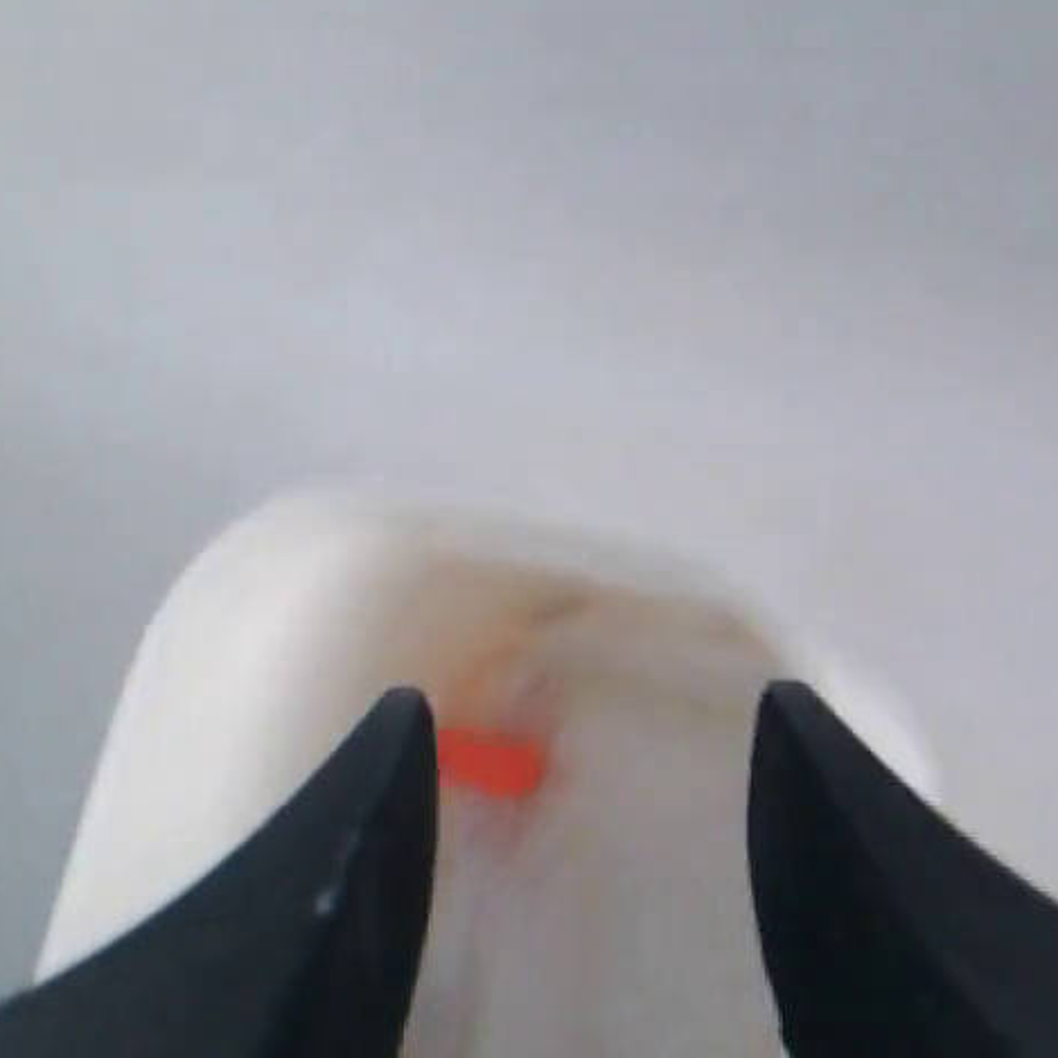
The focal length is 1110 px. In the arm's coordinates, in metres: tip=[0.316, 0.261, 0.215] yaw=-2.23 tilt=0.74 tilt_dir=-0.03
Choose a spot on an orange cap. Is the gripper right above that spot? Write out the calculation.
Orange cap: pixel (492, 761)
Spot straight below the gripper: (965, 747)
Error right in the image ≈ -0.141 m
Error up in the image ≈ -0.007 m
Image right, in the arm's axes = (cos(yaw), sin(yaw)) = (cos(-2.23), sin(-2.23)) = (-0.612, -0.790)
Image up, in the arm's axes = (-sin(yaw), cos(yaw)) = (0.790, -0.612)
Move = error right × image right + error up × image up = -0.141 × (-0.612, -0.790) + (-0.007) × (0.790, -0.612) = (0.081, 0.116) m
Goal = tip + move = (0.316, 0.261) + (0.081, 0.116) = (0.397, 0.377) m
Length of the move = √(0.081² + 0.116²) = 0.141 m
Lined up (within 0.02 m)? 0.141 ≥ 0.02, so no
